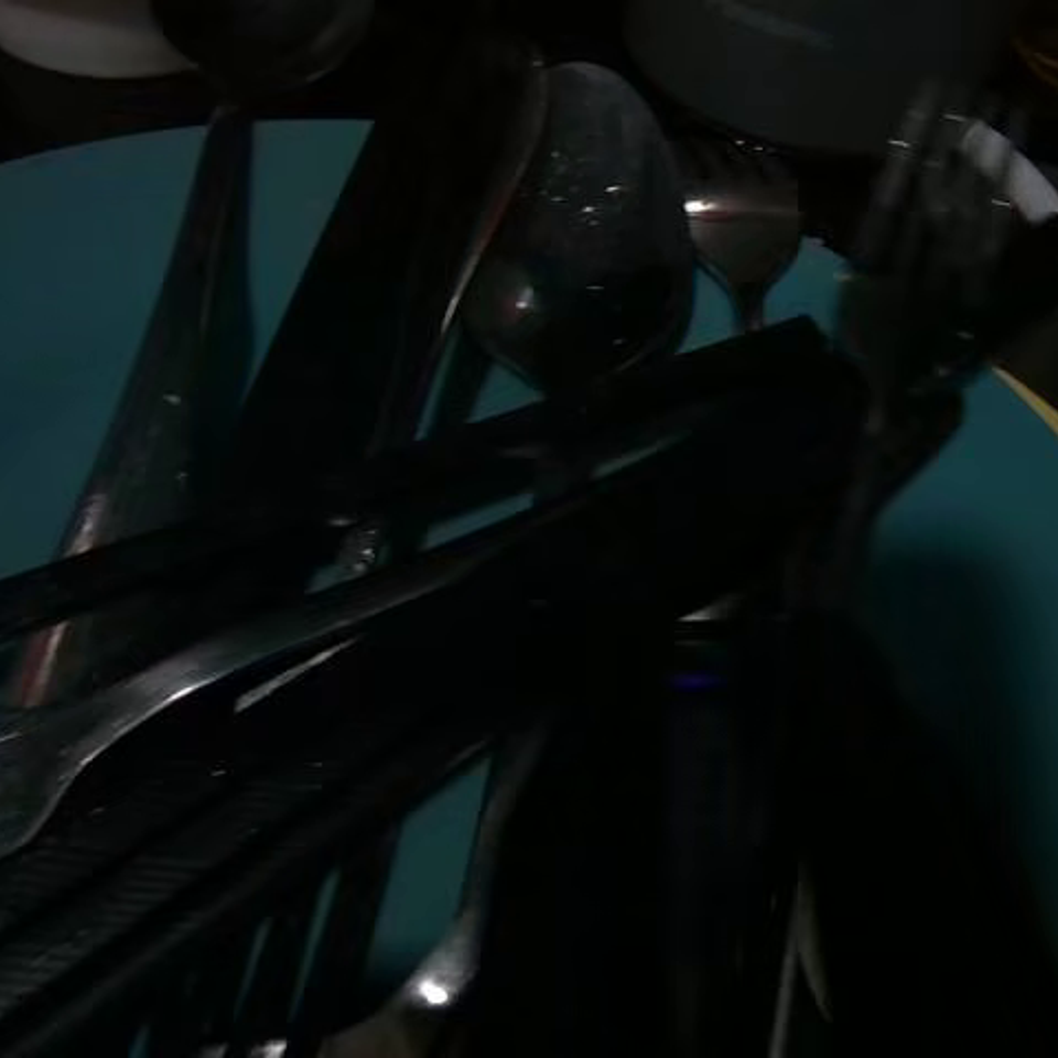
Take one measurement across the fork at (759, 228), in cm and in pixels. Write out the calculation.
Real span ~ 2.0 cm
Edge pixels: (692, 239), (799, 223)
Span in the image = sqrt((799 - 692)**2 + (239 - 223)**2) = 108 px
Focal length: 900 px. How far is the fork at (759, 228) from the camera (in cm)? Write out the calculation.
Distance from the camera = focal length * real span / span in the image = 900 * 2.0 / 108 = 16.7 cm
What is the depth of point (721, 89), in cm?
22.4
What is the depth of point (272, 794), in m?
0.08
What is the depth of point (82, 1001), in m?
0.07
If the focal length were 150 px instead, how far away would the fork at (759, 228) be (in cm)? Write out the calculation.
Distance from the camera = focal length * real span / span in the image = 150 * 2.0 / 108 = 2.8 cm
